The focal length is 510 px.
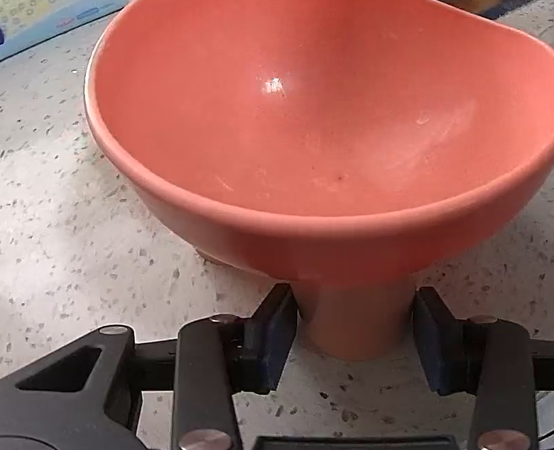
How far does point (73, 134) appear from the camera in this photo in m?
0.254

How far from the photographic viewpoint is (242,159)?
0.579 ft

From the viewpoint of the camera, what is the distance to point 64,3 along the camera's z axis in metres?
0.303

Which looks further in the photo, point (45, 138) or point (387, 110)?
point (45, 138)

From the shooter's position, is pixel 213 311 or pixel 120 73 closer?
pixel 120 73

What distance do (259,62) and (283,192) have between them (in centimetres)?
5.1

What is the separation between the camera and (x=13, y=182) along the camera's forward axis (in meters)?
0.240

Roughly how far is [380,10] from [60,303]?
17.1cm

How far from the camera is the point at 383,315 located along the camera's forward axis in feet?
0.486

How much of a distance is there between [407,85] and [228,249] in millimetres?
108

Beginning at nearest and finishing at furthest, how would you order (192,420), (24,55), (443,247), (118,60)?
1. (192,420)
2. (443,247)
3. (118,60)
4. (24,55)

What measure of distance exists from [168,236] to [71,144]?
8.8 cm

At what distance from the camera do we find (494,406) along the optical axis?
0.071 meters

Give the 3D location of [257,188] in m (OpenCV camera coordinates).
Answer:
(-0.007, -0.012, 0.171)

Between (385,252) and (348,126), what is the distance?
0.099m

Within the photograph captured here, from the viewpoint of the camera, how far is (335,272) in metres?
0.102

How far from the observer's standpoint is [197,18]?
0.167 m

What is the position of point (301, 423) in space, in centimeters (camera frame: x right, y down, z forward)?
(0.6, 6.5, 15.7)

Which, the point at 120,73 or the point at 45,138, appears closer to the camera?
the point at 120,73

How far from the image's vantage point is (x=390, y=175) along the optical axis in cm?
17.4

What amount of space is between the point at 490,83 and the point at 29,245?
20.3 centimetres

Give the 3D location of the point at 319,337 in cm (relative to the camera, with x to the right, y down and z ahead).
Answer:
(1.3, 3.7, 16.3)

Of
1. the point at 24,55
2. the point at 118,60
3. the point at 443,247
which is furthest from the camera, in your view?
the point at 24,55
